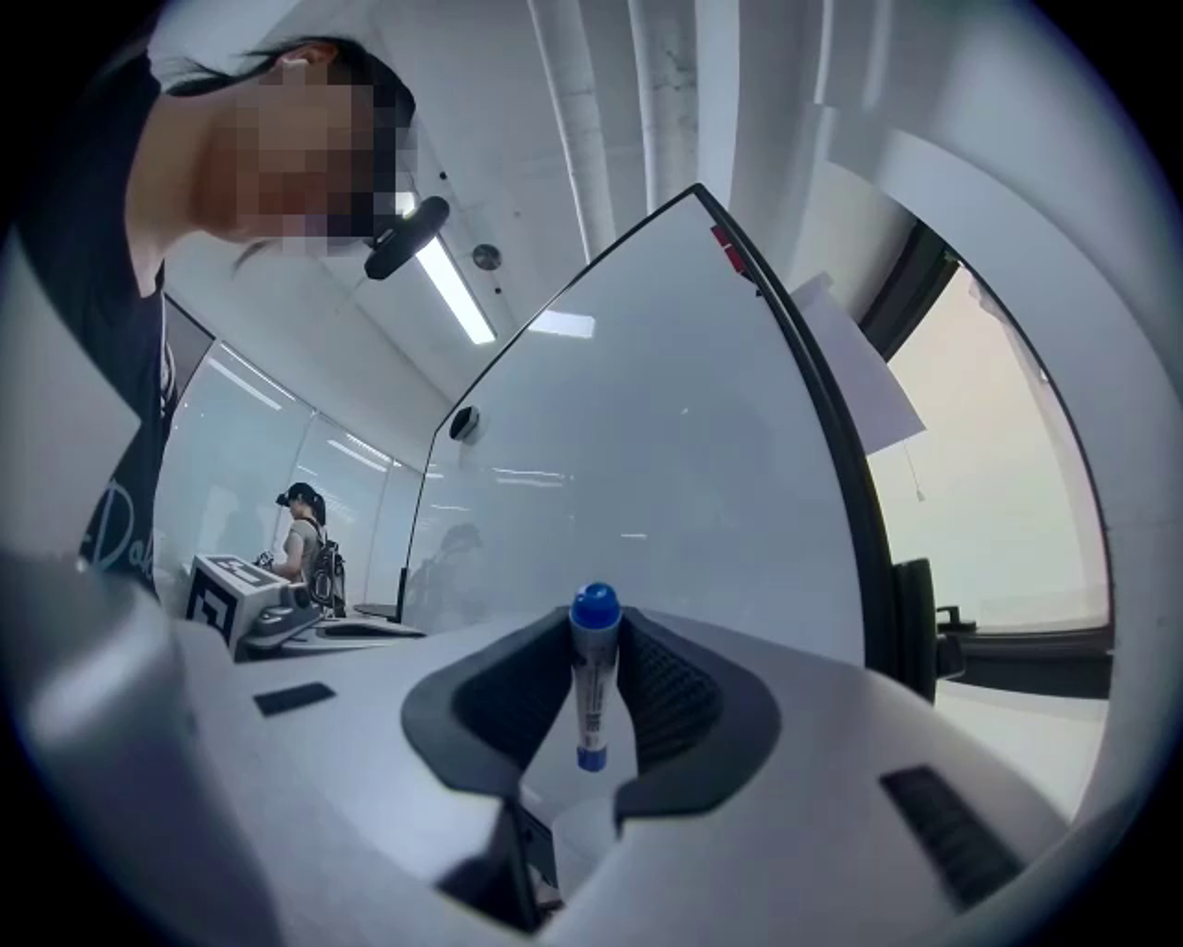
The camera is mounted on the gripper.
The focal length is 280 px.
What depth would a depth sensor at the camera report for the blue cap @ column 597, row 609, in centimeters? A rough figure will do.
The camera is 9 cm from the blue cap @ column 597, row 609.

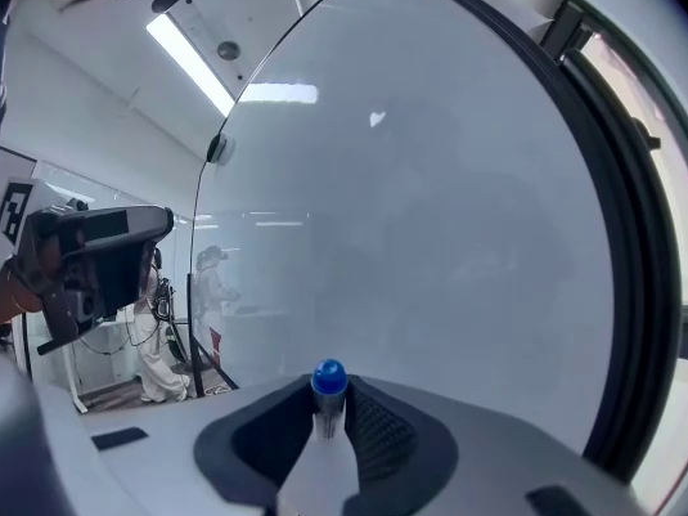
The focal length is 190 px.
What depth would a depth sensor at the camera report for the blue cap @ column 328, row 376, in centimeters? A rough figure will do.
The camera is 9 cm from the blue cap @ column 328, row 376.

